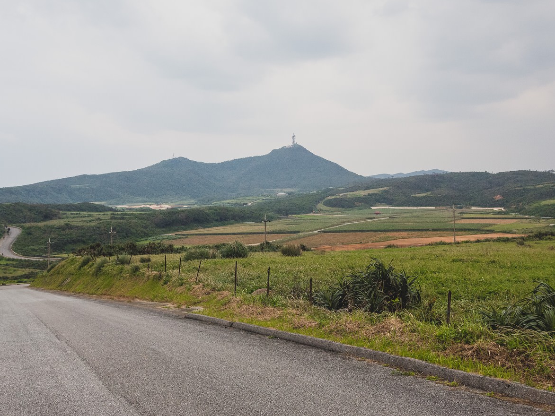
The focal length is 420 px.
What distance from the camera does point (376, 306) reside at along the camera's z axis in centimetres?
1141

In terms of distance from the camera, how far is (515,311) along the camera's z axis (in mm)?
8183

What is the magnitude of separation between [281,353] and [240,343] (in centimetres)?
154

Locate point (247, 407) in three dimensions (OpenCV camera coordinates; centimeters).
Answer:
(-41, 273, 565)

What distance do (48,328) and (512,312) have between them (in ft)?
43.6

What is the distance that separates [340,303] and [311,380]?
617cm

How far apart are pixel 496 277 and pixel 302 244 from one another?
41569 millimetres

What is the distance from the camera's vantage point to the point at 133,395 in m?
6.30

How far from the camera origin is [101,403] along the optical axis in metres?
6.01

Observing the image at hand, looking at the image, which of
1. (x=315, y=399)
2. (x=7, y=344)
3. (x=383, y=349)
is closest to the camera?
(x=315, y=399)

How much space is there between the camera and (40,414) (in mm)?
5698

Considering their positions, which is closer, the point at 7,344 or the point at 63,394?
the point at 63,394

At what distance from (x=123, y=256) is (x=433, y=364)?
33571 mm

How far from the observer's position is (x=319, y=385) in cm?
655

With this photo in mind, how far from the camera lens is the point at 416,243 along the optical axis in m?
66.4

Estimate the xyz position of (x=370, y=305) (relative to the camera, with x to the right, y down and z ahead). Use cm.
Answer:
(254, 269, 1138)

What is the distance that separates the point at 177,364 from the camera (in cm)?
801

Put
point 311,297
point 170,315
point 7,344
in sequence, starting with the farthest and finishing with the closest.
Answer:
point 170,315 > point 311,297 > point 7,344

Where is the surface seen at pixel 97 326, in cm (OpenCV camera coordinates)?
(-573, 380, 1327)

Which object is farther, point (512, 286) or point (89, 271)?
point (89, 271)

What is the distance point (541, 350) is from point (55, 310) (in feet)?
65.9

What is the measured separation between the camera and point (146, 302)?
21.0 metres
